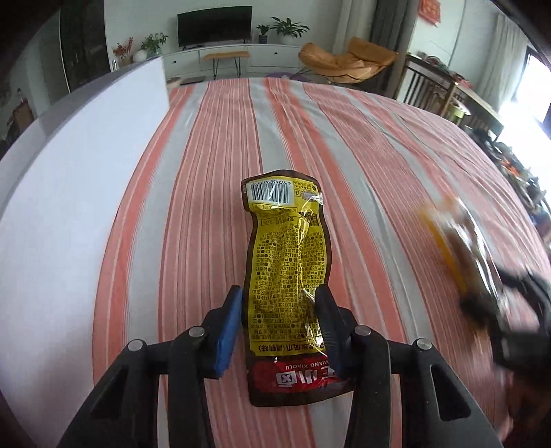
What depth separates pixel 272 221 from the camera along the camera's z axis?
120mm

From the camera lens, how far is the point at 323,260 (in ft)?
0.39

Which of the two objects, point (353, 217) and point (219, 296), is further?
point (353, 217)

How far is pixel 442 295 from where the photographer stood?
0.13 meters

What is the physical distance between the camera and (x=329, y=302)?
93 millimetres

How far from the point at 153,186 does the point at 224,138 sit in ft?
0.32

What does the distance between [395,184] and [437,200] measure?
6.2 cm

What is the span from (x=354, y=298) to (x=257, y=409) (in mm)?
91

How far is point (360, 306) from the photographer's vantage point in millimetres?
124

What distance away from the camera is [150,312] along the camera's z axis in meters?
0.11

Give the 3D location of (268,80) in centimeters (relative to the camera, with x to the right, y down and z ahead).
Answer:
(-2.0, -31.0, 33.8)

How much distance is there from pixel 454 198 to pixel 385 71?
247.8 centimetres

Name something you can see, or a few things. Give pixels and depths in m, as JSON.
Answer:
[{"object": "tabletop", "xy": [214, 172], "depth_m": 0.180}, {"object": "yellow pouch", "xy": [288, 276], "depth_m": 0.107}]

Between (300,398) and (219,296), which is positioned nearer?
(300,398)

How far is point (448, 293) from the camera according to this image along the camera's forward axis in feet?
0.43

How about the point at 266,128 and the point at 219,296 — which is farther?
the point at 266,128

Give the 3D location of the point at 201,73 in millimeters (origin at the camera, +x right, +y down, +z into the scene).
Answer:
(-891, -1894, 1789)

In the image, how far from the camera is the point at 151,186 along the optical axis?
166 millimetres
